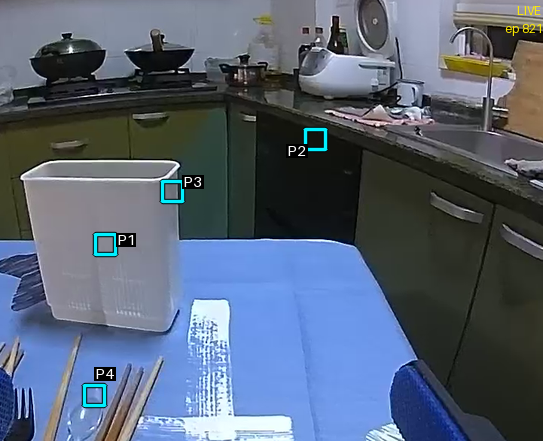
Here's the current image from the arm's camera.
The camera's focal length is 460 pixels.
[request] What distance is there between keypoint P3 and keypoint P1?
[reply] That's roughly 79 millimetres.
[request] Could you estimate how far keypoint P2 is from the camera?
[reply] 1268 millimetres.
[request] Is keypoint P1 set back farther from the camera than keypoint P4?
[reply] Yep
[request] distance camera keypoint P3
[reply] Its depth is about 403 millimetres.
